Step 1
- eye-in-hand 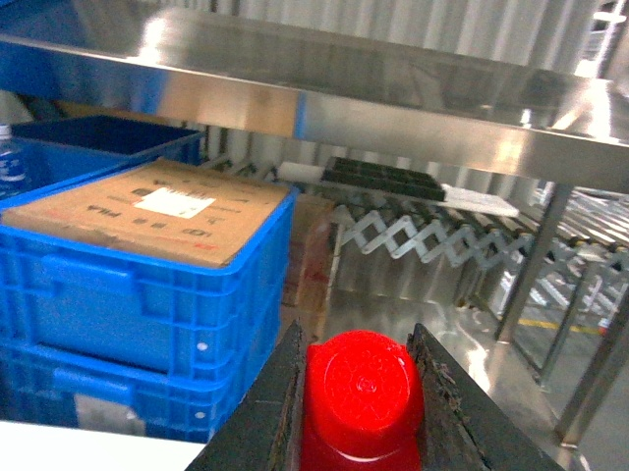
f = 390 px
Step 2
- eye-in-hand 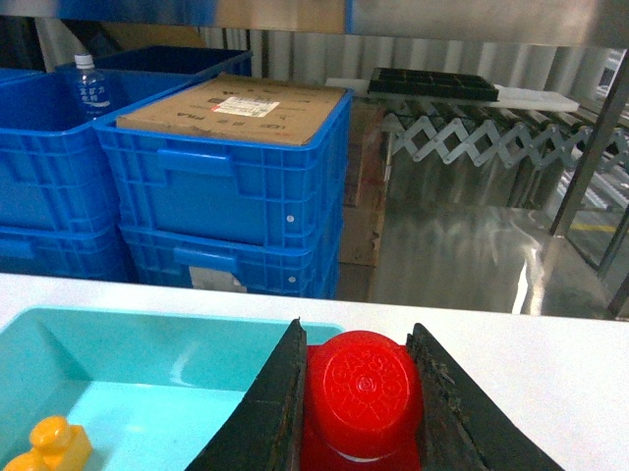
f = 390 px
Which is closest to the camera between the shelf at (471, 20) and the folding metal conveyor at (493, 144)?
the shelf
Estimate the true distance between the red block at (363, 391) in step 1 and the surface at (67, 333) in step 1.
about 520 millimeters
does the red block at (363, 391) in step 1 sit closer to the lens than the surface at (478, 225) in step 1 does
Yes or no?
yes
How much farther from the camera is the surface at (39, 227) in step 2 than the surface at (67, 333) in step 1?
120 millimeters
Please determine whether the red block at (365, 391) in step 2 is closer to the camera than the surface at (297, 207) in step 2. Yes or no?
yes
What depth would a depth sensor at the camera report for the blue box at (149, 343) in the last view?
about 400 millimeters
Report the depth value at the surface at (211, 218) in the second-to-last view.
about 596 millimeters
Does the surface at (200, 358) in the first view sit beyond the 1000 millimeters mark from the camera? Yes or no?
no
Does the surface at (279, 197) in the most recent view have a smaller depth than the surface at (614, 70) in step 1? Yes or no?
yes
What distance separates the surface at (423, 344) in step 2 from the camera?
about 86 millimeters
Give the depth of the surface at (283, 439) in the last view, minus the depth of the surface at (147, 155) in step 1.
-803 millimeters
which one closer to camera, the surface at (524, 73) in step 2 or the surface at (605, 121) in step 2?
the surface at (605, 121) in step 2
